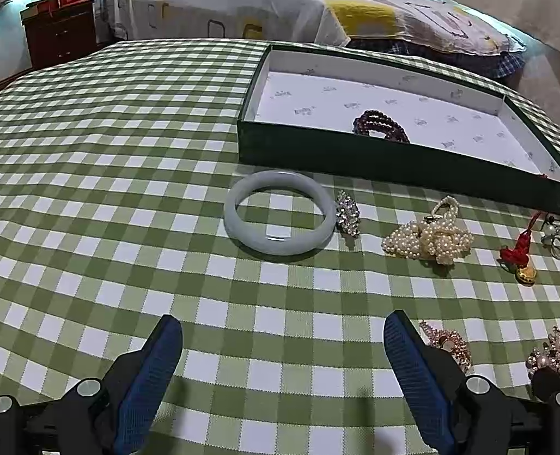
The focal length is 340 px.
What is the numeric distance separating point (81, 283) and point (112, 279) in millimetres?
19

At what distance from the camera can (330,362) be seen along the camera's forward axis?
14.5cm

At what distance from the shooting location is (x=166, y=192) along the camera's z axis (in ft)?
0.71

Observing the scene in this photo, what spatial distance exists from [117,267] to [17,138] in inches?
9.33

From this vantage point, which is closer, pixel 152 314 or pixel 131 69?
pixel 152 314

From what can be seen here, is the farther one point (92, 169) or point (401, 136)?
point (401, 136)

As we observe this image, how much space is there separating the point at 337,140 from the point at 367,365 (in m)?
0.14

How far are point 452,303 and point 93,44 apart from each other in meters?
2.27

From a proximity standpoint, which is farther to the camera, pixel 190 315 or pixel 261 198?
pixel 261 198

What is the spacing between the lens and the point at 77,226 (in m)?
0.19

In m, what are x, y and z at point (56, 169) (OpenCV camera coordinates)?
(-0.182, -0.048, 0.227)

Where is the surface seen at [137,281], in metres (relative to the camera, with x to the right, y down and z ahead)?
(-0.077, 0.029, 0.166)

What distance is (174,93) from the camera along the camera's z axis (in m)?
0.33

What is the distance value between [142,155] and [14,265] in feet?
0.43

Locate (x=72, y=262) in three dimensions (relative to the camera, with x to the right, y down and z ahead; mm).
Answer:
(-122, 20, 169)

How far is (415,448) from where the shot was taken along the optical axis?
0.12 meters

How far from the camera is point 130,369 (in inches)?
3.09

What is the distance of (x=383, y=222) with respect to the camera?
21.2cm

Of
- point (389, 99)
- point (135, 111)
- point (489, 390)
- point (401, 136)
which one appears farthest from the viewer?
point (389, 99)

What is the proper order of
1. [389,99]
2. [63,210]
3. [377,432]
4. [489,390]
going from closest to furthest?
[489,390], [377,432], [63,210], [389,99]

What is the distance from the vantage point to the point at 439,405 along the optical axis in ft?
0.22

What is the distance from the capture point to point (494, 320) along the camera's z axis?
0.536 feet

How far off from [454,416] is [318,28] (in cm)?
67.4
